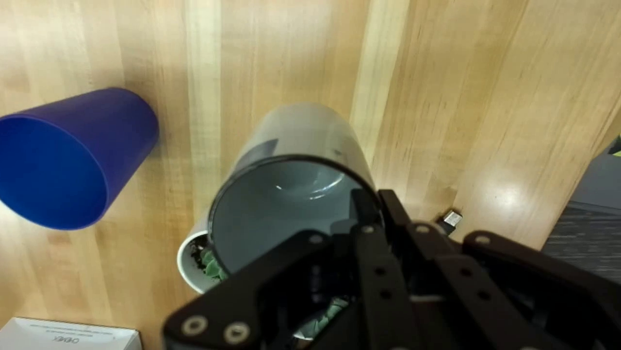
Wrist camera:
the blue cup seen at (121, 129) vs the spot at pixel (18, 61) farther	The spot at pixel (18, 61)
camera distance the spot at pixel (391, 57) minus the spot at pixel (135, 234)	-4.3 in
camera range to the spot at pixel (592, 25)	9.7 in
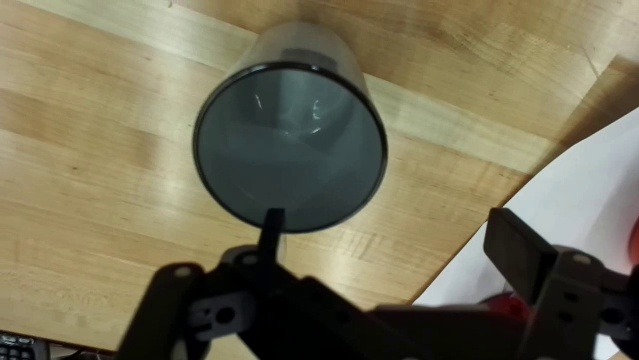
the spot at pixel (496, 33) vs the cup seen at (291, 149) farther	The spot at pixel (496, 33)
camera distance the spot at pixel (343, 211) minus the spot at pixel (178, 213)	-4.4 in
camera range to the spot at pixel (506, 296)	11.6 in
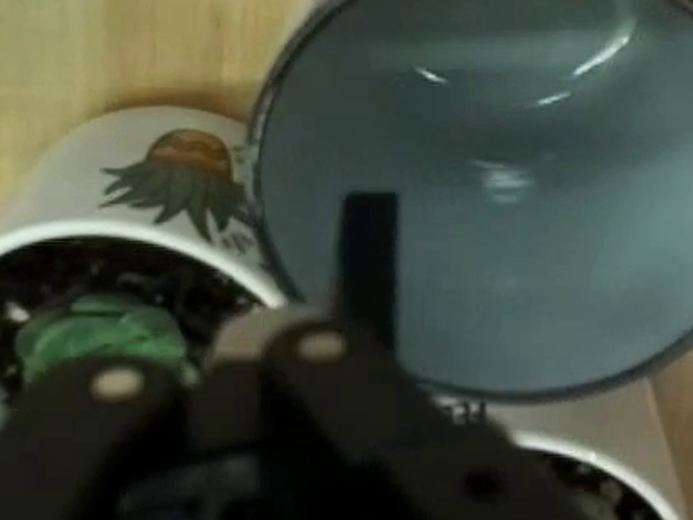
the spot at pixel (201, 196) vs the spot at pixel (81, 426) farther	The spot at pixel (201, 196)
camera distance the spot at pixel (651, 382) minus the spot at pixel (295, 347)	7.3 in
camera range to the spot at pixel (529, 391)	7.3 in
